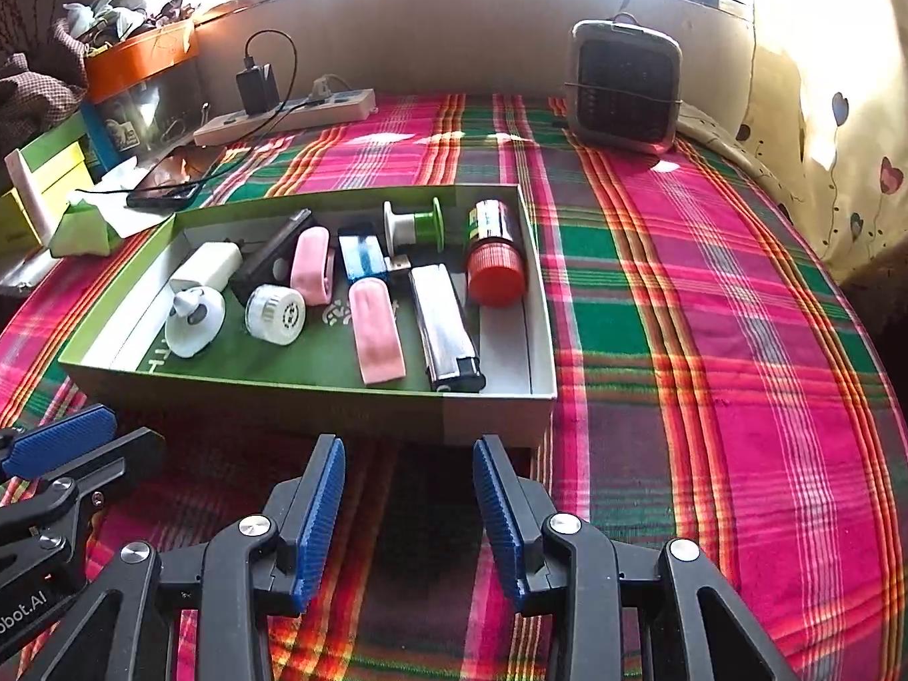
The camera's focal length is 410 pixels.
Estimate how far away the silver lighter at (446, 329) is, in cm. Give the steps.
Actual span ≈ 2.0 cm
Edge pixels: (422, 336), (464, 325)
Apparent span = √((464 − 422)² + (336 − 325)²) = 43 px
Depth = focal length × actual span / apparent span = 410 × 2.0 / 43 = 19.1 cm
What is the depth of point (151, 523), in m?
0.143
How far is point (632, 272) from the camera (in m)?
0.214
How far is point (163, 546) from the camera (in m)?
0.136
